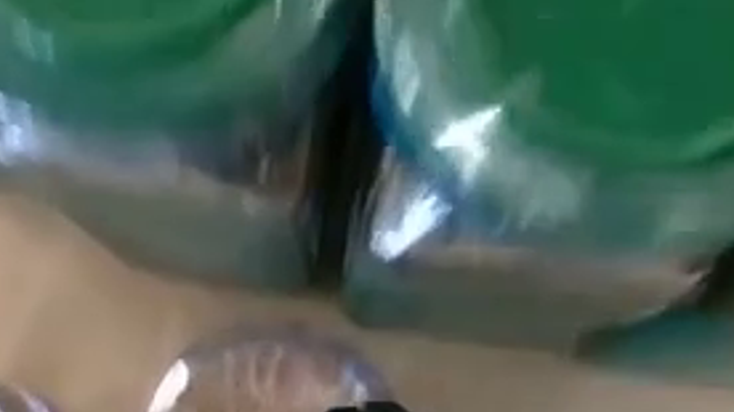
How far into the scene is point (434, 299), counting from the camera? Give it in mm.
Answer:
128 mm
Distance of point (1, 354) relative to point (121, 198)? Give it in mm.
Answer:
85 mm
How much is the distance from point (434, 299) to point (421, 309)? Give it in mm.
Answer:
11 mm
